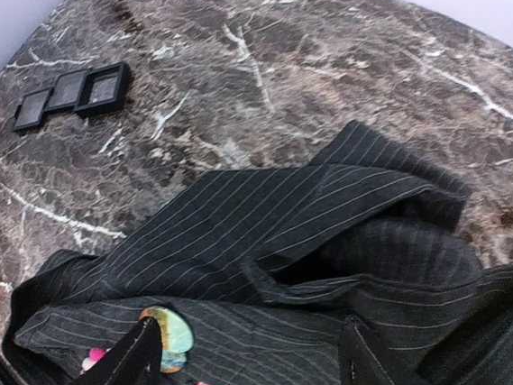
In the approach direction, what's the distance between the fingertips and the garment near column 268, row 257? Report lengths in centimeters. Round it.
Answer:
~10cm
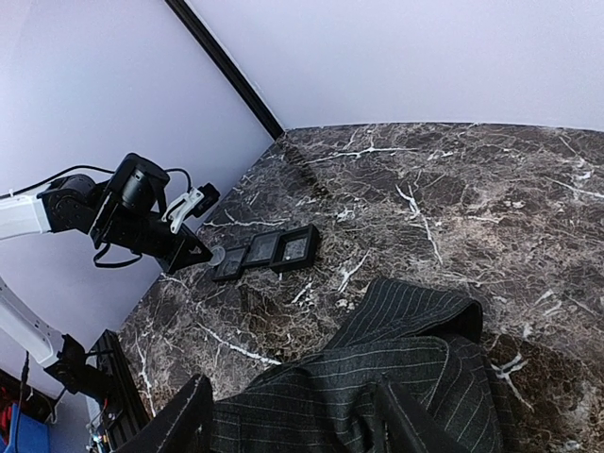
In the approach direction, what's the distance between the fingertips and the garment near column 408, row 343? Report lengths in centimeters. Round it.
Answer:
~8cm
